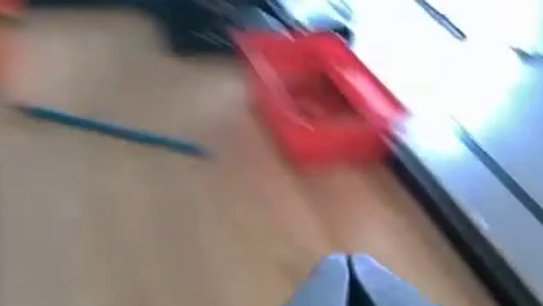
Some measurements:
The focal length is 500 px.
[request] Report the depth value at the blue pen located at x=110, y=130.
[reply] 432mm
[request] Of the point at x=114, y=203 and the point at x=404, y=294, which lies nearer to the camera?
[reply] the point at x=404, y=294
[request] Now find how far the blue pen located at x=110, y=130 is from the point at x=279, y=59.
[reply] 183mm
[request] I'm trying to tell which is farther from the camera, the point at x=451, y=40 or the point at x=170, y=260.
[reply] the point at x=451, y=40
[request] Please report the distance between the lens and the point at x=219, y=101.
[reply] 499mm
[request] Estimate how far from the lens the point at x=0, y=207 is.
[reply] 351mm
[request] depth from camera for the point at x=279, y=59
[reply] 516mm
[request] In three-dimensional space, how far apart are the point at x=170, y=260 and the point at x=219, y=101?
[reply] 203mm
